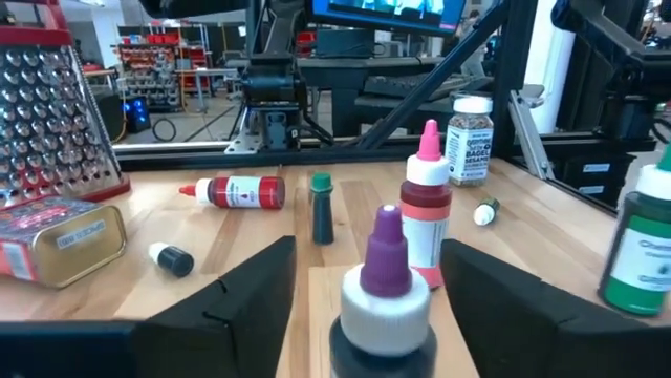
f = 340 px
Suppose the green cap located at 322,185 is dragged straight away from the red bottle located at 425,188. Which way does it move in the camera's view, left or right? left
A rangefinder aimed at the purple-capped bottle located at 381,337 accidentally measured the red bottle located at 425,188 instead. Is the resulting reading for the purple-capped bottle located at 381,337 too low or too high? too high
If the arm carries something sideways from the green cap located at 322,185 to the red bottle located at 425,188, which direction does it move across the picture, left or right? right
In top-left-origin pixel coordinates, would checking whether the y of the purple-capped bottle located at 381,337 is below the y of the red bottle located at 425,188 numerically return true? no
